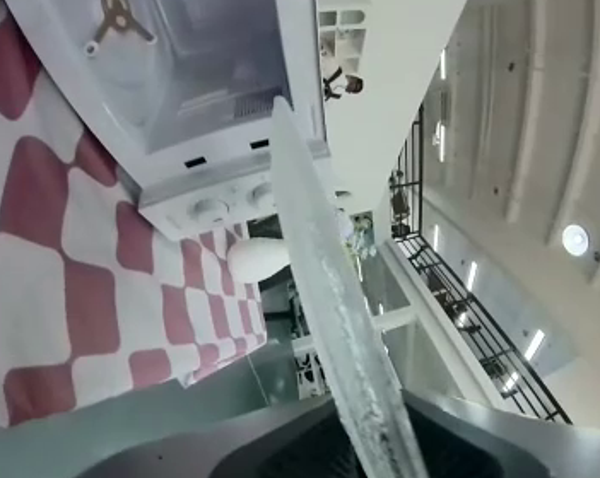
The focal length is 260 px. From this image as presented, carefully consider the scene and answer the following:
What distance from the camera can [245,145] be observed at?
296 mm

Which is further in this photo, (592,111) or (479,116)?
(479,116)

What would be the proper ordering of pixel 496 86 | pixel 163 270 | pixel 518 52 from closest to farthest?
pixel 163 270 < pixel 518 52 < pixel 496 86

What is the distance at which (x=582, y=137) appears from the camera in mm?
2630

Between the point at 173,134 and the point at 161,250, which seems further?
the point at 161,250

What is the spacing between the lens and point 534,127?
359.3cm

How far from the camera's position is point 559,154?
3.201 meters

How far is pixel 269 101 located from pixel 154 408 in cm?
144.9

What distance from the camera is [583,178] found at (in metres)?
2.811

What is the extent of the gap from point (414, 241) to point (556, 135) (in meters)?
3.831

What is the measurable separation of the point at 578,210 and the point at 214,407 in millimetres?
6019

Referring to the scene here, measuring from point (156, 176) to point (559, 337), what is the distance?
5.143 metres

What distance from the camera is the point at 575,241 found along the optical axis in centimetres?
252.5

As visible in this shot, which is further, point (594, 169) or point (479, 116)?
point (479, 116)

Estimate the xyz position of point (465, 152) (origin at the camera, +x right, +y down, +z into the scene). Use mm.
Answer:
(3869, -2250, 5336)

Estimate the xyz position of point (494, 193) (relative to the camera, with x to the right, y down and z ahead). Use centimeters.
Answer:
(448.1, -122.8, 496.9)

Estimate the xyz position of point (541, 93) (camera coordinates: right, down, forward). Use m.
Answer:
(4.231, -3.013, 3.239)

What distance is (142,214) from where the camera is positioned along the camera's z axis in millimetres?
310

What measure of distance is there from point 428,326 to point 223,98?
13.346 feet

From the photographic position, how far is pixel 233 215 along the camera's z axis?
1.135ft

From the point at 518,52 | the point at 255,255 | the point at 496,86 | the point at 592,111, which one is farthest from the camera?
the point at 496,86

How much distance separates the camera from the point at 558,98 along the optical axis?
9.617 feet

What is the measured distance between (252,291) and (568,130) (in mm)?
5661
